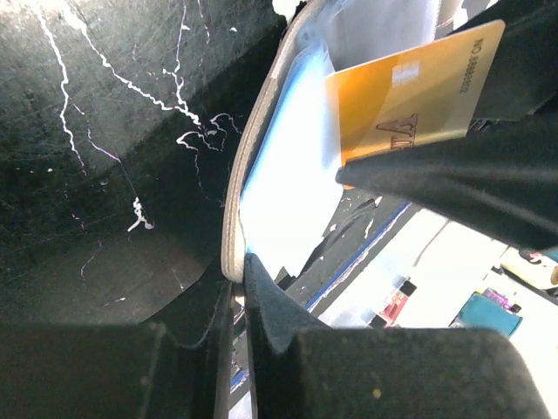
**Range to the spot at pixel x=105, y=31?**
77mm.

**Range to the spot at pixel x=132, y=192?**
108mm.

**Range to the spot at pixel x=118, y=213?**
108mm.

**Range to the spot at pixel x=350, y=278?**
393mm.

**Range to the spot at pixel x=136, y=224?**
117mm.

